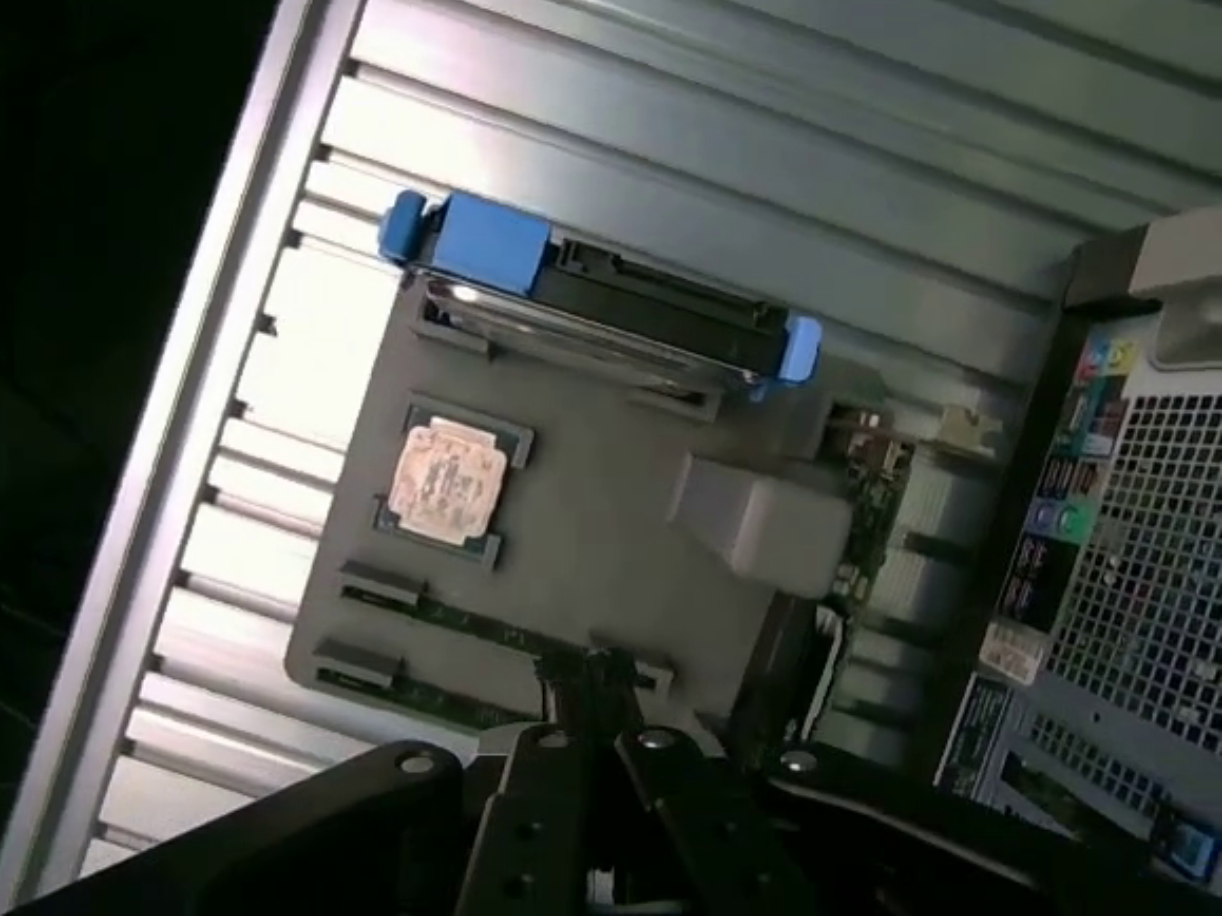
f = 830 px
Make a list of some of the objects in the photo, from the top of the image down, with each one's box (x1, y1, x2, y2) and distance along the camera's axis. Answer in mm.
1. gray foam tray: [287, 281, 794, 715]; 360 mm
2. gray plastic block: [669, 456, 853, 599]; 225 mm

